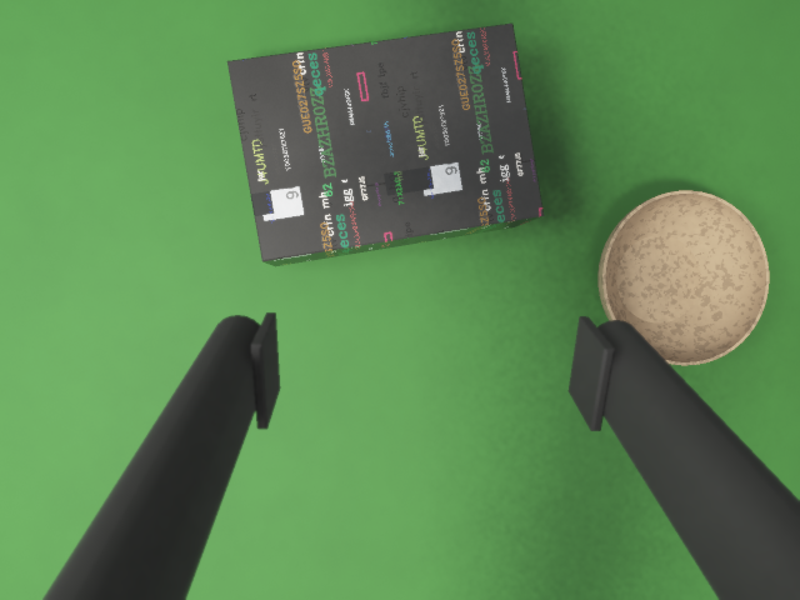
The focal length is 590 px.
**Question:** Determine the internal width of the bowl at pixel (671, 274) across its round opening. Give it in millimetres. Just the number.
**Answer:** 98

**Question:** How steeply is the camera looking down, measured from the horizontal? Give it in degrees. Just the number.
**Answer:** 85

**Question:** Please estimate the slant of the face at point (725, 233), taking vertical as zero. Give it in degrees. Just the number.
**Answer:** 33

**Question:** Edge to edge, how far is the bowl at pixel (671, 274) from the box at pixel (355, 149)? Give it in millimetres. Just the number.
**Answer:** 47

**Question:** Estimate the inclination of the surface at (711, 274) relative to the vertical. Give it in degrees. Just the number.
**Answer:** 53

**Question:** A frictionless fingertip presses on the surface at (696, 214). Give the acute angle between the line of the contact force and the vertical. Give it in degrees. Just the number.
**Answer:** 53

